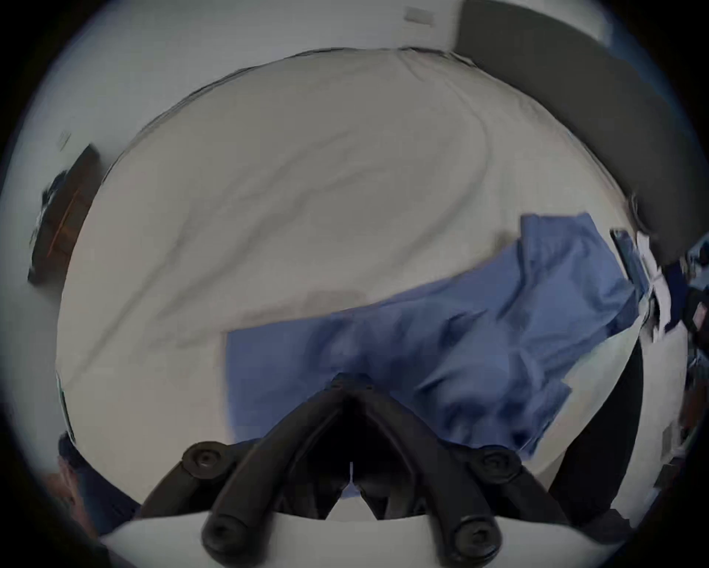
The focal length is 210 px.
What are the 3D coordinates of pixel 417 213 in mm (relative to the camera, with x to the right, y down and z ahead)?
(54, -61, 170)

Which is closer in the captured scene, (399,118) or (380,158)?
(380,158)

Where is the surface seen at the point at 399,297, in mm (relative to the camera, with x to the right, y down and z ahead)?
(32, 9, 150)

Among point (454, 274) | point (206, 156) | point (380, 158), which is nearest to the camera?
point (454, 274)

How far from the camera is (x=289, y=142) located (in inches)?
8.49

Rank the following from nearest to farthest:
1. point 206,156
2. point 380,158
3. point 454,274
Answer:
point 454,274
point 380,158
point 206,156

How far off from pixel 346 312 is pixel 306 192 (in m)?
0.120

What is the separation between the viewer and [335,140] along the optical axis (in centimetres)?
21.2

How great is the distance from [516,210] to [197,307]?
1.069ft

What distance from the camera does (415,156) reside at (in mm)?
198

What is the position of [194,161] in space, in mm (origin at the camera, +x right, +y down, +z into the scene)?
(-251, -193, 227)

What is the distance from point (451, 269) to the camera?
0.507 feet

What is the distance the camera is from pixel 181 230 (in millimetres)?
179

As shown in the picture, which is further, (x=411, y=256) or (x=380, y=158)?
(x=380, y=158)

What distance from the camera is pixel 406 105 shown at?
247mm

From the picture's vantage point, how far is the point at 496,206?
0.173 m

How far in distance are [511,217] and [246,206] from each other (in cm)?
26.8

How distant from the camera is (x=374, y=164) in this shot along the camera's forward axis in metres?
0.193

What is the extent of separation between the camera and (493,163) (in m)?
0.198

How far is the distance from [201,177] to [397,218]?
0.862ft

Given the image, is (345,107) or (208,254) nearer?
(208,254)

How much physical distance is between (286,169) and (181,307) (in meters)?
0.175

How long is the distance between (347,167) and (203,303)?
0.188 meters
